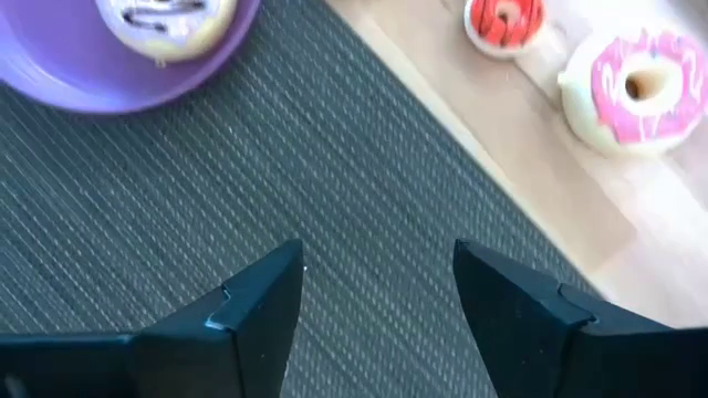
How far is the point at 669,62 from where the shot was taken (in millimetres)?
215

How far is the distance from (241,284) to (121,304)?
213 millimetres

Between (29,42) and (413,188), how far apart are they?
0.871 feet

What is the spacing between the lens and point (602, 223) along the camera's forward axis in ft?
0.79

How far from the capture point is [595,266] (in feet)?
0.78

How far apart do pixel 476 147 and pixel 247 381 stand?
0.707 ft

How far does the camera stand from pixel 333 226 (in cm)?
23.8

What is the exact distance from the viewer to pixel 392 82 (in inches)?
9.50

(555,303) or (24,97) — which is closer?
(555,303)

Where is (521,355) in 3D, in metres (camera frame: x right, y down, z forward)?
(0.035, 0.032, 0.074)

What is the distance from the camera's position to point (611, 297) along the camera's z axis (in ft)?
0.78

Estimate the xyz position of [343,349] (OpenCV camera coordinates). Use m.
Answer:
(-0.006, 0.099, 0.235)

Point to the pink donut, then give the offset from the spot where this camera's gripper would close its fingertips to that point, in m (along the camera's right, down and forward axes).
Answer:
[639, 82], offset (0.172, -0.092, 0.117)

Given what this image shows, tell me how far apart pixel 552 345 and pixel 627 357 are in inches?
0.62

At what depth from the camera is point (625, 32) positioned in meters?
0.21

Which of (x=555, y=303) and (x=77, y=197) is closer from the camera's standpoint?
(x=555, y=303)

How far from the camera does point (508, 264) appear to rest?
0.285 ft
